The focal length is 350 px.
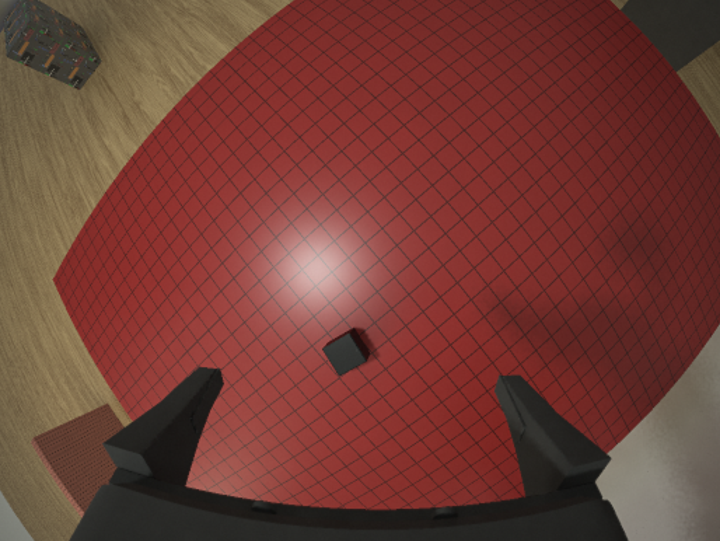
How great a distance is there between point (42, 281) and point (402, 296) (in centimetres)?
201.0

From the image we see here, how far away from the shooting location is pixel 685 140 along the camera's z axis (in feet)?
1.198

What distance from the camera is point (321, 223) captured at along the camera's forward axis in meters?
0.444

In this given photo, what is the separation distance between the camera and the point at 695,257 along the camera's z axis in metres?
0.370

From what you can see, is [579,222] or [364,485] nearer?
[579,222]

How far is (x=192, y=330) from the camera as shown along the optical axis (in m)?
0.472

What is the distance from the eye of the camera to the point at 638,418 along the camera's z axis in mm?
388

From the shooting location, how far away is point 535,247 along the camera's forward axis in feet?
1.343

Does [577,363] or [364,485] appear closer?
[577,363]

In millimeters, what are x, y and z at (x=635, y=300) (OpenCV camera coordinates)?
(401, 41, 390)

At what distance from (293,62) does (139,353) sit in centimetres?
53.0

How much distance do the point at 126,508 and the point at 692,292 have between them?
667 mm

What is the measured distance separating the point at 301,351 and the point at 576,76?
572 millimetres

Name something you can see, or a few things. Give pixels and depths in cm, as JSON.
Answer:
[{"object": "cube", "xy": [346, 352], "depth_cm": 40.2}]

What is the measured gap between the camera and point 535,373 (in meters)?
0.412

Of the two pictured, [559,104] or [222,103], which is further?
[222,103]

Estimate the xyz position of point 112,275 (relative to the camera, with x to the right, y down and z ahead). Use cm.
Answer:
(-42.9, 0.6, 49.3)

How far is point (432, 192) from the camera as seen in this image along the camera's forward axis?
425mm
